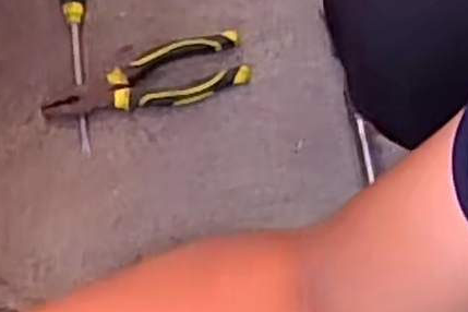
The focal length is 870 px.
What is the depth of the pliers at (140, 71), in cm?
84.7
